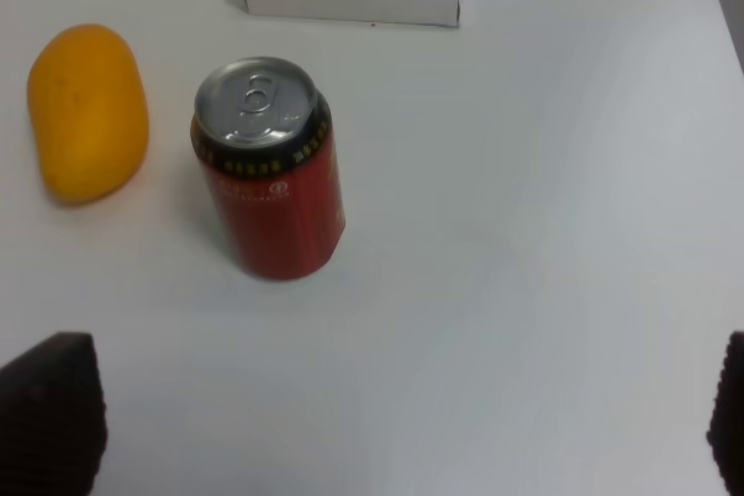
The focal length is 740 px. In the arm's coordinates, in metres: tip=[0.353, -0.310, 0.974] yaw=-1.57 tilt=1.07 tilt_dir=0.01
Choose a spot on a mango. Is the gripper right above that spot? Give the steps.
Mango: pixel (86, 95)
Going straight down, the gripper lands: below the picture
Error right in the picture ≈ -0.179 m
Error up in the picture ≈ 0.262 m
Picture right, in the arm's axes = (cos(yaw), sin(yaw)) = (cos(-1.57), sin(-1.57)) = (0.001, -1.000)
Picture up, in the arm's axes = (-sin(yaw), cos(yaw)) = (1.000, 0.001)
Move = error right × picture right + error up × picture up = -0.179 × (0.001, -1.000) + 0.262 × (1.000, 0.001) = (0.262, 0.179) m
Target = tip + move = (0.353, -0.310) + (0.262, 0.179) = (0.615, -0.131) m
Distance to move = √(0.262² + 0.179²) = 0.317 m
Lined up (within 0.02 m)? 0.317 ≥ 0.02, so no
